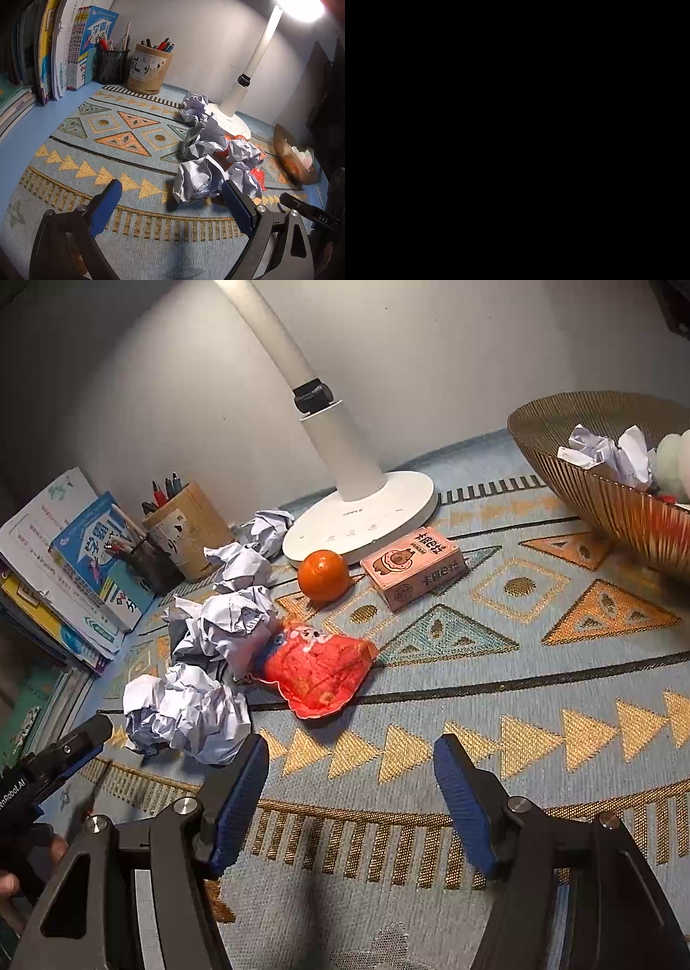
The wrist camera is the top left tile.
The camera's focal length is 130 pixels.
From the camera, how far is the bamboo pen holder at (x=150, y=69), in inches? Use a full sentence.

Measured from the camera, the bamboo pen holder at (x=150, y=69) is 10.7 inches away.

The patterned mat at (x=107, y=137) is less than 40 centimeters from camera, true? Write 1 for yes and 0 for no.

1

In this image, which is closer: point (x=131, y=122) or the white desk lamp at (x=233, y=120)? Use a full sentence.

Depth-wise, of point (x=131, y=122) and the white desk lamp at (x=233, y=120), the nearer is point (x=131, y=122).

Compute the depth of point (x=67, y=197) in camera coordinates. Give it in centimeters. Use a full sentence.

The camera is separated from point (x=67, y=197) by 10.3 centimeters.

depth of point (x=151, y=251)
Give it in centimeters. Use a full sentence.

From the lens, point (x=151, y=251) is about 9.8 centimeters away.

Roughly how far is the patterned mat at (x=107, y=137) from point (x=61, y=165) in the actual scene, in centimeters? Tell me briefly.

Straight-line distance, the patterned mat at (x=107, y=137) to point (x=61, y=165): 8.3 centimeters.

